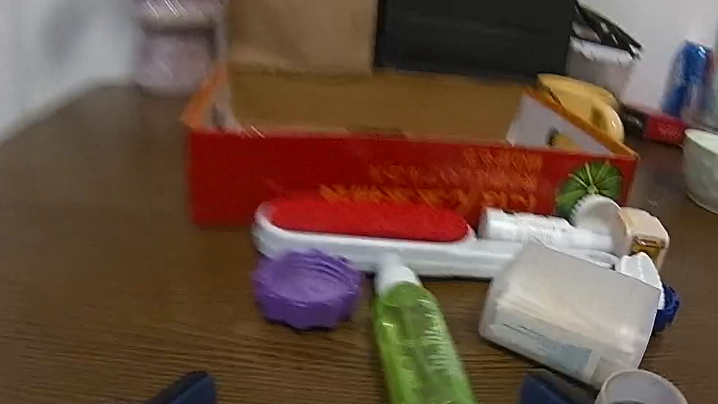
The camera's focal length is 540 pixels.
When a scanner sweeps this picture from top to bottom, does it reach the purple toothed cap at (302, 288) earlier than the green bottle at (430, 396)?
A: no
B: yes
B
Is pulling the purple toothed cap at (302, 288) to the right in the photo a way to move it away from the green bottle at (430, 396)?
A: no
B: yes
A
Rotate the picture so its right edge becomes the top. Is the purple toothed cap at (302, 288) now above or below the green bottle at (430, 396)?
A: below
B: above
A
